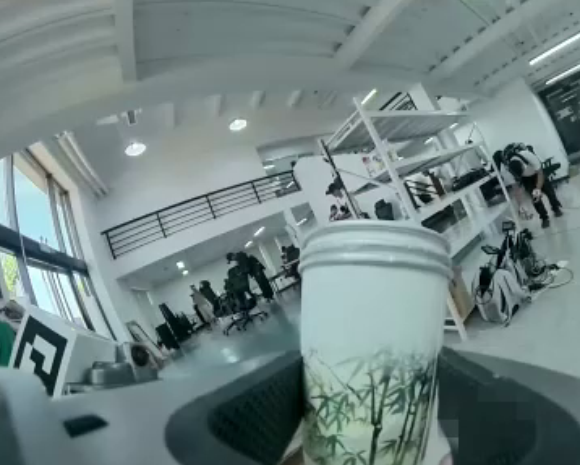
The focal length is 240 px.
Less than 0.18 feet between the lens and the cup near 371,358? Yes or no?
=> No.
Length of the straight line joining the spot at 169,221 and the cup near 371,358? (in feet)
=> 24.1 feet.
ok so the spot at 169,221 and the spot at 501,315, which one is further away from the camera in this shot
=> The spot at 169,221.
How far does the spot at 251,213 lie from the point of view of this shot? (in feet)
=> 24.2 feet.
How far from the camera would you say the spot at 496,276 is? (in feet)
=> 4.2 feet.
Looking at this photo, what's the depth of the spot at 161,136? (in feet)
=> 22.9 feet.
